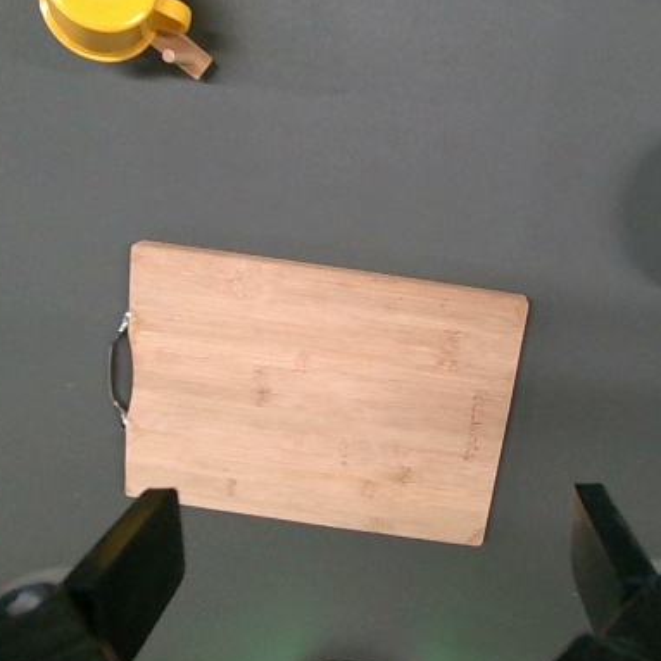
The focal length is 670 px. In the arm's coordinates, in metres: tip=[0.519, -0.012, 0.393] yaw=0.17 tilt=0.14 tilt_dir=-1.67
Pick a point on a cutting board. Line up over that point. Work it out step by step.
Cutting board: at (306, 394)
Going straight down, the gripper lands at: (426, 245)
Offset right in the image ≈ -0.105 m
Offset up in the image ≈ -0.125 m
Image right, in the arm's axes = (cos(yaw), sin(yaw)) = (cos(0.17), sin(0.17)) = (0.986, 0.169)
Image up, in the arm's axes = (-sin(yaw), cos(yaw)) = (-0.169, 0.986)
Move = offset right × image right + offset up × image up = -0.105 × (0.986, 0.169) + (-0.125) × (-0.169, 0.986) = (-0.082, -0.141) m
Target = tip + move = (0.519, -0.012) + (-0.082, -0.141) = (0.437, -0.153) m
Distance to move = √((-0.082)² + (-0.141)²) = 0.163 m
Lined up already (within 0.02 m)? 0.163 ≥ 0.02, so no
